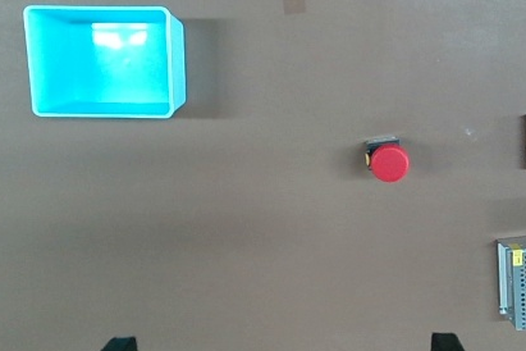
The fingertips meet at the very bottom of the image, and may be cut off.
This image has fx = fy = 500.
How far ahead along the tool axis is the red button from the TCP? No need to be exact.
336 millimetres forward.
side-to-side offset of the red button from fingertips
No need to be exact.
Maybe 80 millimetres to the right.
